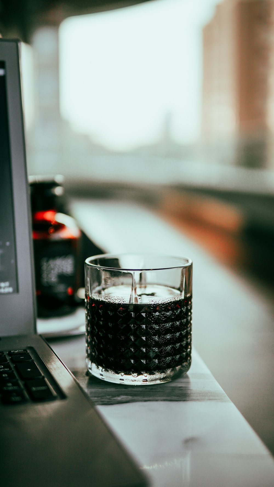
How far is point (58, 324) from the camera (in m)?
0.448
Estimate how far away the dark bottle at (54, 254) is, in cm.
47.5
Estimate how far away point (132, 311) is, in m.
0.306
